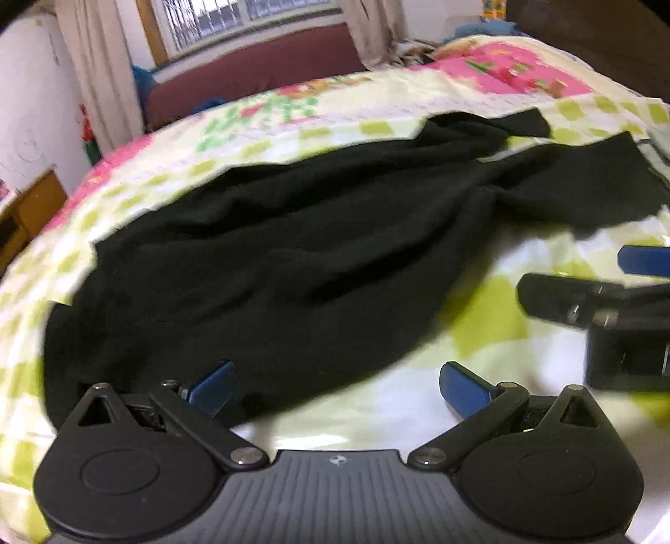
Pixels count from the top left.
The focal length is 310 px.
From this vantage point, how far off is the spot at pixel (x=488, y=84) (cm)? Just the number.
61.4
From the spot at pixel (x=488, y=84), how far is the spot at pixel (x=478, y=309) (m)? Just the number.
0.755
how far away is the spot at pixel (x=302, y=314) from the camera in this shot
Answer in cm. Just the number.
20.8
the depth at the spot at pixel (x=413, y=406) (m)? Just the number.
0.161
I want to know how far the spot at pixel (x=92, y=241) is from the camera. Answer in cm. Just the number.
40.9
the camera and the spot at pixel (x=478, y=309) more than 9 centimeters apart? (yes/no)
Yes.
